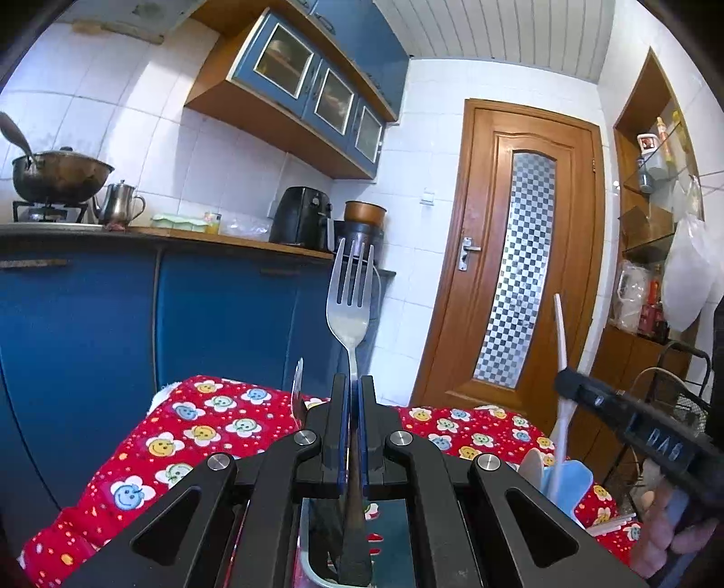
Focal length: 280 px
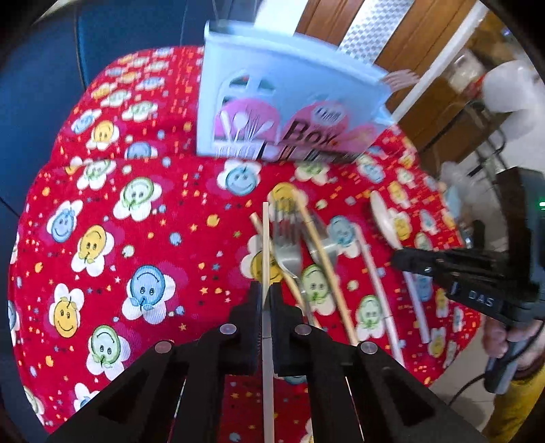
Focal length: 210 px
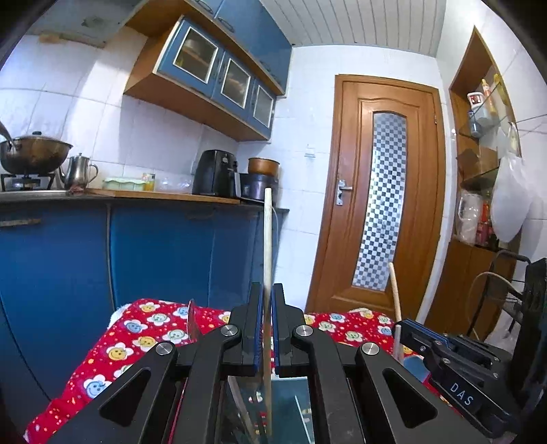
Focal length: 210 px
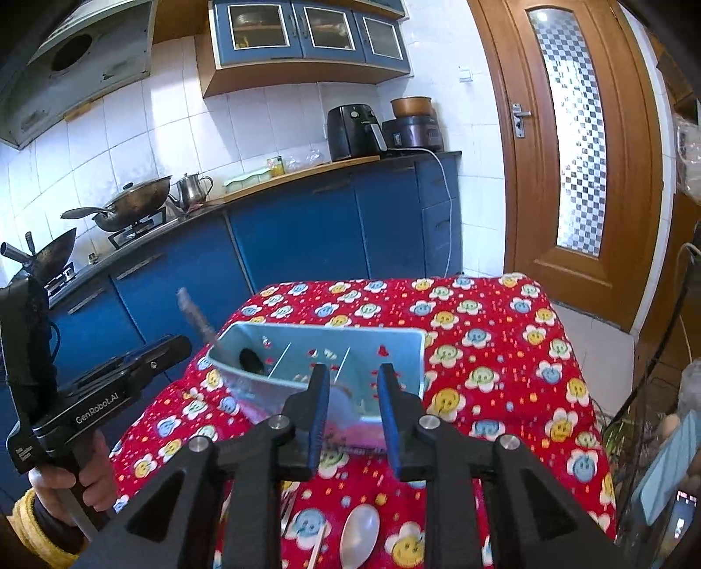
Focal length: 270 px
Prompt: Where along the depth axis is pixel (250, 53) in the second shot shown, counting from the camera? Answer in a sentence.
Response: The camera sees pixel (250, 53) in the second shot shown at a depth of 9.2 cm.

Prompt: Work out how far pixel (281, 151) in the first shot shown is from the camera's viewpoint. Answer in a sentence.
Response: Pixel (281, 151) in the first shot shown sits 123.1 cm from the camera.

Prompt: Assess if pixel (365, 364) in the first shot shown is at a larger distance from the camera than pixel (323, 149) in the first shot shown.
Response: Yep.

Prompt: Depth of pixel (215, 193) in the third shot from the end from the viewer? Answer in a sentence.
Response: From the lens, pixel (215, 193) in the third shot from the end is about 16.0 cm away.

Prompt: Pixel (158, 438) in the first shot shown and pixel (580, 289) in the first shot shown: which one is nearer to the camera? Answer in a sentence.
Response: Of pixel (158, 438) in the first shot shown and pixel (580, 289) in the first shot shown, the one in front from the camera's view is pixel (158, 438) in the first shot shown.

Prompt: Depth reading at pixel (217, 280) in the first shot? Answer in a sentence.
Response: The camera sees pixel (217, 280) in the first shot at a depth of 59.6 cm.

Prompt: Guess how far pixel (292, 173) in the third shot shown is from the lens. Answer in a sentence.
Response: Pixel (292, 173) in the third shot shown is at a depth of 152.3 cm.

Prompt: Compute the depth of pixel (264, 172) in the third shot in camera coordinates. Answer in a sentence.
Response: From where the picture was taken, pixel (264, 172) in the third shot is about 139.9 cm away.

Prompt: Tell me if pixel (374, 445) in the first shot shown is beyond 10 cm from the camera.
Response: Nope.

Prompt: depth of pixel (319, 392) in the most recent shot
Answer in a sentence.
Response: In camera coordinates, pixel (319, 392) in the most recent shot has a depth of 9.7 cm.

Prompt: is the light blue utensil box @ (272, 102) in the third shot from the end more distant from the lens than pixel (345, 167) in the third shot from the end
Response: Nope.

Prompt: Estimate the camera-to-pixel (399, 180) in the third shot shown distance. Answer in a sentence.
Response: Looking through the camera, pixel (399, 180) in the third shot shown is about 121.2 cm away.

